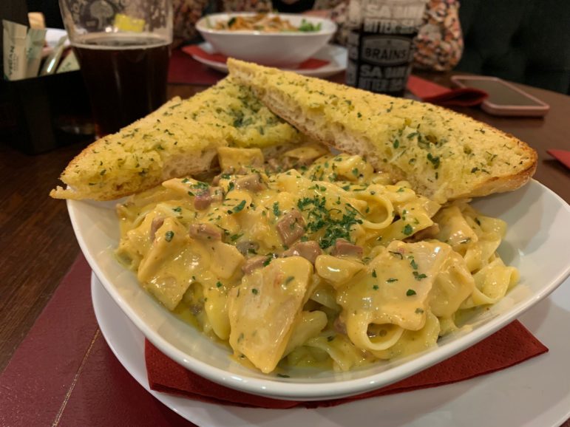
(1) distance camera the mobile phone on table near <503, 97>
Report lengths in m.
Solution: 0.865 m.
